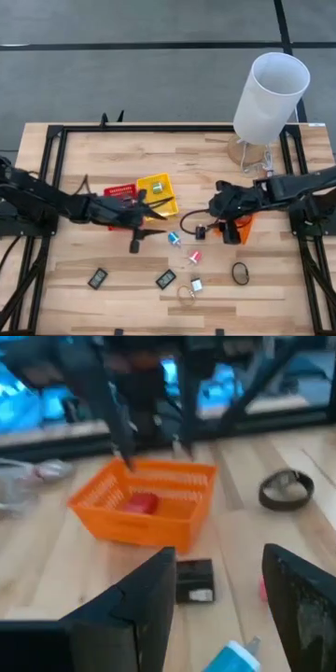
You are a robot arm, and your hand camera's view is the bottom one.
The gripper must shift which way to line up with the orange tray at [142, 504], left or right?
Left.

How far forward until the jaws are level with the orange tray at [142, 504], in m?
0.274 meters.

